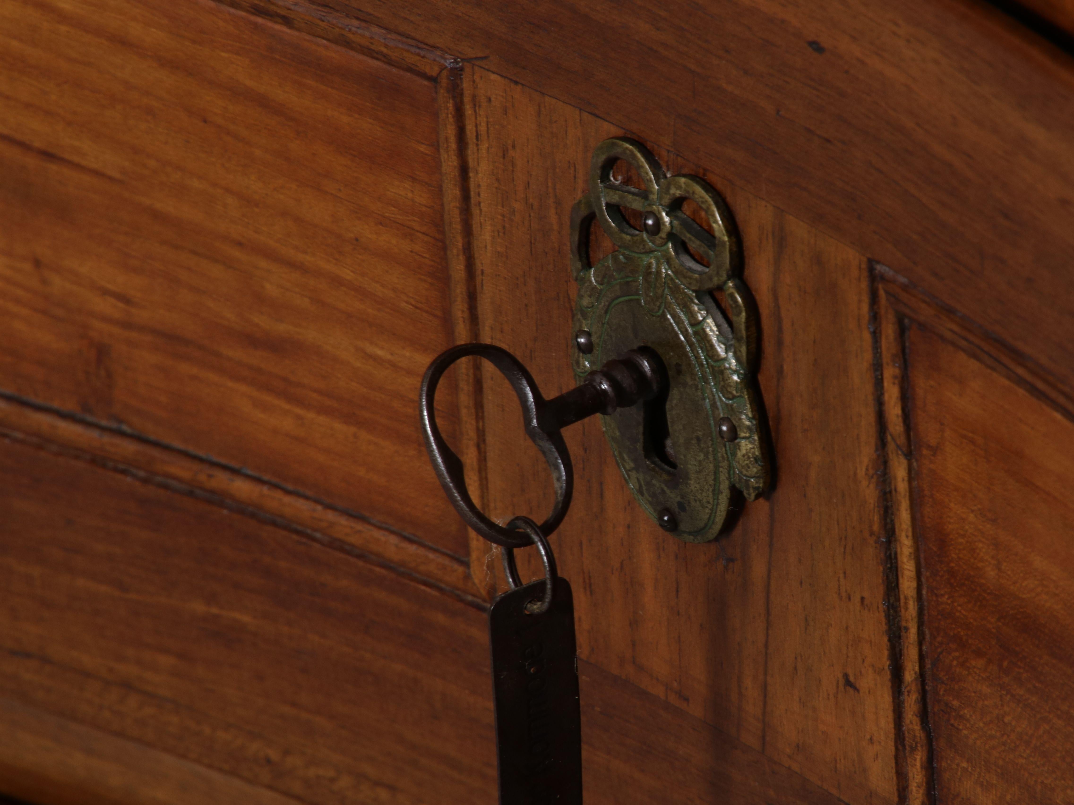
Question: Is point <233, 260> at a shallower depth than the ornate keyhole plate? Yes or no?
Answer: No.

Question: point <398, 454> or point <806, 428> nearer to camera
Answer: In this photo, of point <398, 454> and point <806, 428>, the one closer to the camera is point <806, 428>.

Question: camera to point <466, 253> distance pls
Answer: The camera is separated from point <466, 253> by 37.7 centimeters.

